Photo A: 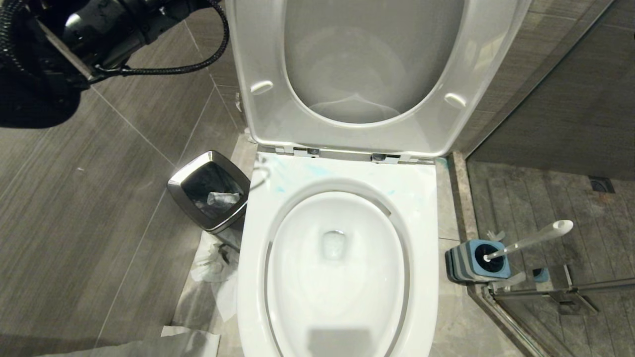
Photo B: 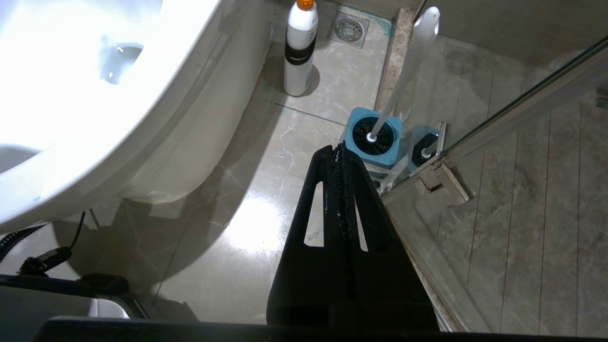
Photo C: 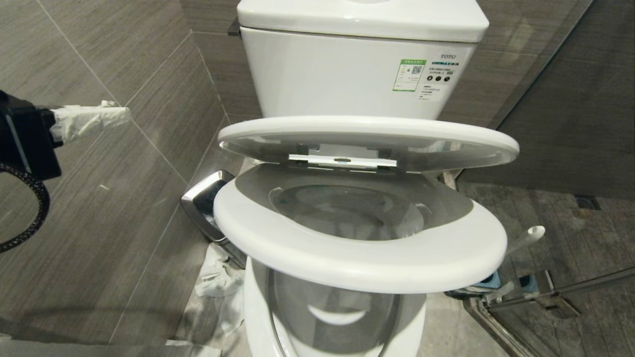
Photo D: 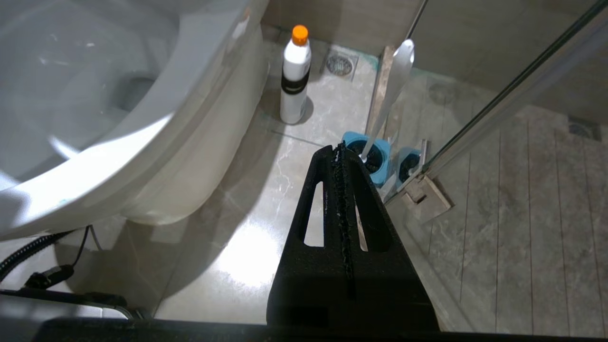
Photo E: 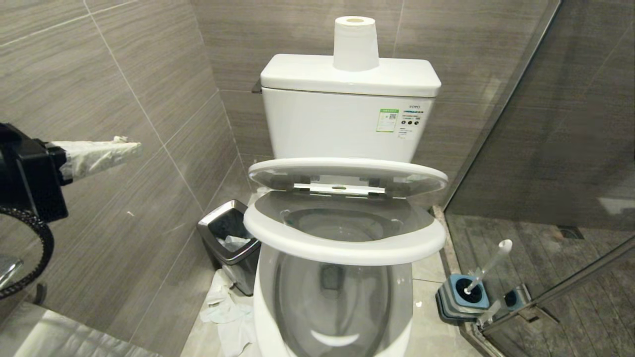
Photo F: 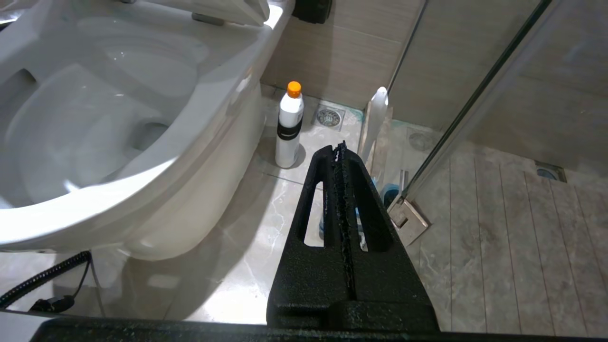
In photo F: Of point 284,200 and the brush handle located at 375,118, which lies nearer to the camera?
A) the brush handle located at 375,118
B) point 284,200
A)
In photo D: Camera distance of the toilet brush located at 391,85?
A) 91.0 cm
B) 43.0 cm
B)
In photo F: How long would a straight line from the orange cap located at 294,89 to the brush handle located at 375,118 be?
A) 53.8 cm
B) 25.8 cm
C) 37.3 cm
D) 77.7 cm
B)
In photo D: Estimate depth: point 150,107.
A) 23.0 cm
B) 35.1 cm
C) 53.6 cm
B)
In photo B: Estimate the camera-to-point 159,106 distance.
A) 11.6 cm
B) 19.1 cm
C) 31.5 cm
C)
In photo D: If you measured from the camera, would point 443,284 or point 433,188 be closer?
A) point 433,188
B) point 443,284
A)
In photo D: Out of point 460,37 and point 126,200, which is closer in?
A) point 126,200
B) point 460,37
A)
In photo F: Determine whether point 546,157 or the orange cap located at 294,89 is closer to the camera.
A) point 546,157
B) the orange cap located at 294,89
B)
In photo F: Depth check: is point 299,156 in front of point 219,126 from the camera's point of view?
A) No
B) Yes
A)
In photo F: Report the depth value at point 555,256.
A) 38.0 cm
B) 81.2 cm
B)
